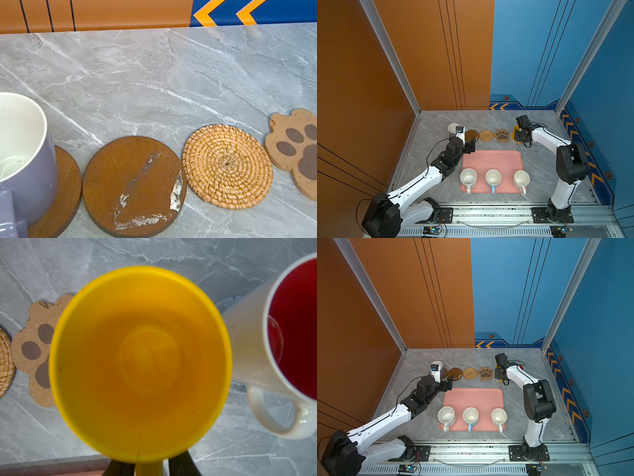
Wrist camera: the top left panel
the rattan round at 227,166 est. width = 10.8 centimetres
